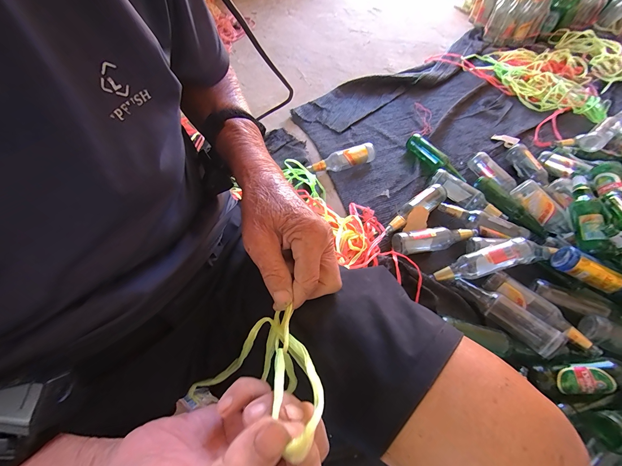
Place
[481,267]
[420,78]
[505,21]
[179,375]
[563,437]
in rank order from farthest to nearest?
[505,21], [420,78], [481,267], [179,375], [563,437]

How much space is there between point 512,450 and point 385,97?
135.4cm

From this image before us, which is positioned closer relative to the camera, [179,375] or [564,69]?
[179,375]

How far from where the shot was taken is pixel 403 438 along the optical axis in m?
0.205

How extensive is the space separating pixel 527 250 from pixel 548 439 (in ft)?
2.258

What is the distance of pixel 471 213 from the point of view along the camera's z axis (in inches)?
34.53

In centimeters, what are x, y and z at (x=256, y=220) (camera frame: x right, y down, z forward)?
(-4.9, -1.1, 24.8)

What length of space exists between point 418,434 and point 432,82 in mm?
1522

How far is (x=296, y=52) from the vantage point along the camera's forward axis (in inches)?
58.79

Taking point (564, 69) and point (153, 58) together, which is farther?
point (564, 69)

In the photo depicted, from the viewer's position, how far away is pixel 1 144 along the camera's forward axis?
0.493 ft

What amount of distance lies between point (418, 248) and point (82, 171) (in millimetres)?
818

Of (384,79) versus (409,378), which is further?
(384,79)

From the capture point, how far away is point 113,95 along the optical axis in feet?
0.623

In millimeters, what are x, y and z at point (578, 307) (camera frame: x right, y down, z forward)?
(694, 194, 712)

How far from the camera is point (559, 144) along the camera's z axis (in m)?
1.084

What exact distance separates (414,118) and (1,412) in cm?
136.6

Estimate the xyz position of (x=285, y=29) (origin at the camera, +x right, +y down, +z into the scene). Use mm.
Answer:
(-158, -1227, 1650)

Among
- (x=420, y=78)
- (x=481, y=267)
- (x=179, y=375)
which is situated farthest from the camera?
(x=420, y=78)

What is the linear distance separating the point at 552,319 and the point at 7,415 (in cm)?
95.1

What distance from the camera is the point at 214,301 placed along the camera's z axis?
304 millimetres

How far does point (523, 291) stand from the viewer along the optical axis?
717mm

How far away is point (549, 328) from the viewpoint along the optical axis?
64.5 centimetres
